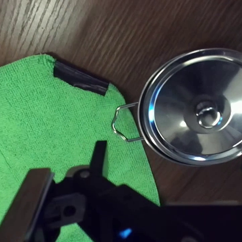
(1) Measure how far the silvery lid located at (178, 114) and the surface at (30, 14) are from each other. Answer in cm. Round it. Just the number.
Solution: 15
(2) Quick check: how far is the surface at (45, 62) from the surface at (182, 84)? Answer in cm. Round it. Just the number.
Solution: 12
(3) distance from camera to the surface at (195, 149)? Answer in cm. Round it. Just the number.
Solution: 21
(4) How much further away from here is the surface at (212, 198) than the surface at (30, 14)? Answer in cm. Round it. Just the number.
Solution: 6
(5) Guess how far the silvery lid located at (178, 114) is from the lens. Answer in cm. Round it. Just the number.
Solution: 20
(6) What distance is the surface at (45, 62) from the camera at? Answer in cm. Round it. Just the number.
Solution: 21
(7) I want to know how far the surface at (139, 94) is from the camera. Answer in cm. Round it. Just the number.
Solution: 22
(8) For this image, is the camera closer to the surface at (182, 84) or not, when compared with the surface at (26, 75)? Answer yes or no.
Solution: yes
